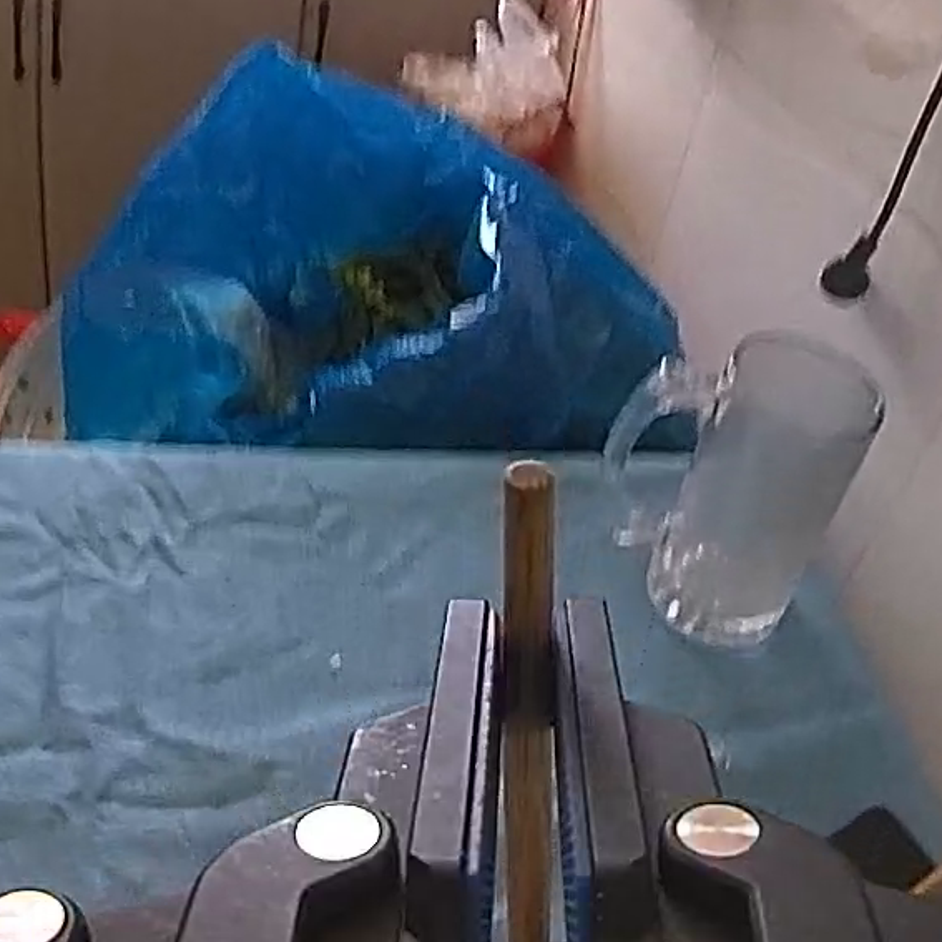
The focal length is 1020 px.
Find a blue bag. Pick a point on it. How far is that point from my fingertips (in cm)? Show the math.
Where the fingertips would meet: pixel (526, 632), depth ~ 13.1 cm
Blue bag: pixel (200, 323), depth ~ 73.7 cm
Ahead = object depth - fingertip depth = 73.7 - 13.1 = 60.6 cm
Right of the fingertips ~ -24.5 cm
Down from the fingertips ~ -6.7 cm
Total distance = sqrt(ahead**2 + right**2 + down**2) = sqrt(60.6**2 + (-24.5)**2 + (-6.7)**2) = 65.7 cm
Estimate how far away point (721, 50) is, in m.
0.92
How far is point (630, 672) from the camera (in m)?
0.50
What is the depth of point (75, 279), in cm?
66.6
